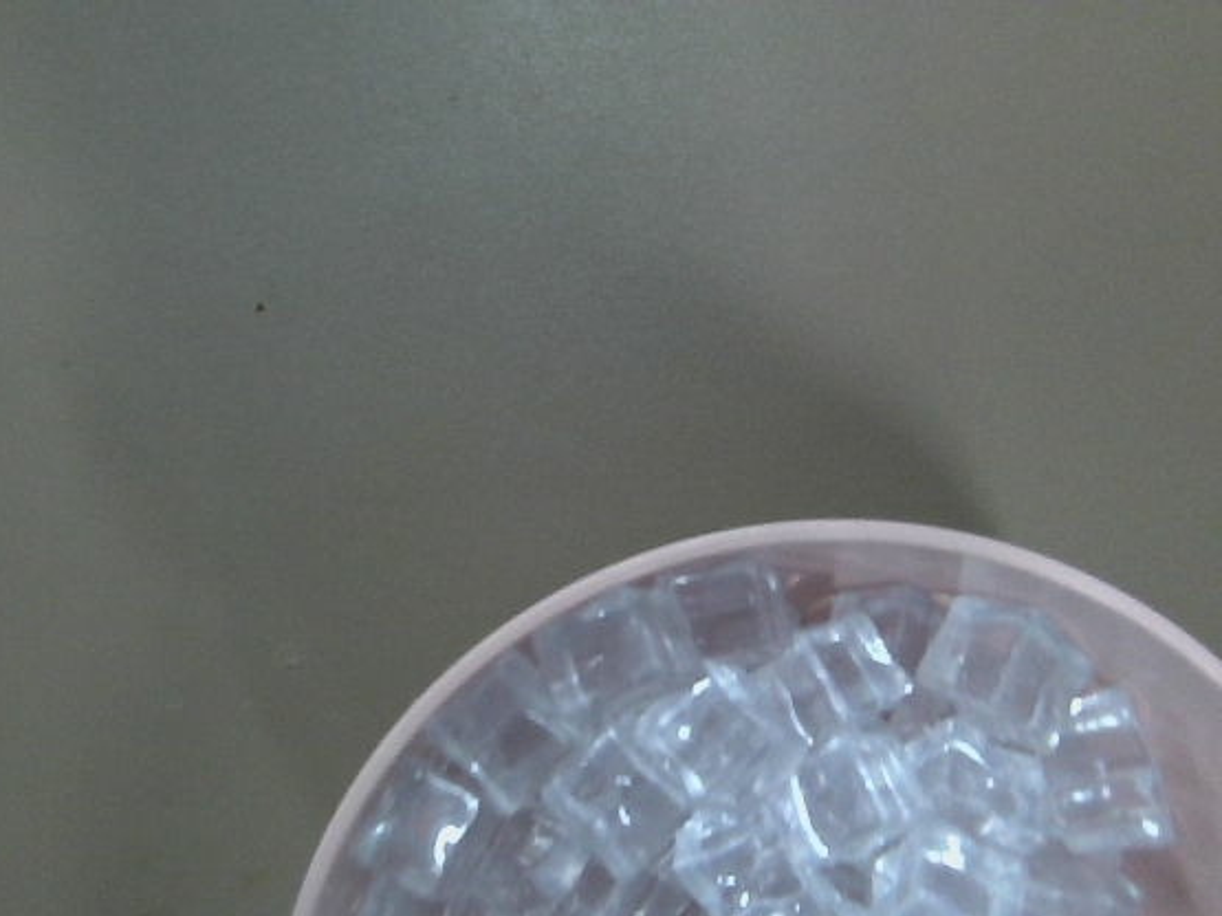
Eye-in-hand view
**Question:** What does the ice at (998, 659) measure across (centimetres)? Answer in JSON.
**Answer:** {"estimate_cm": 2.7}

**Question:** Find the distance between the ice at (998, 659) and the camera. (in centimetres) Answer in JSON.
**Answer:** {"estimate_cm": 19.9}

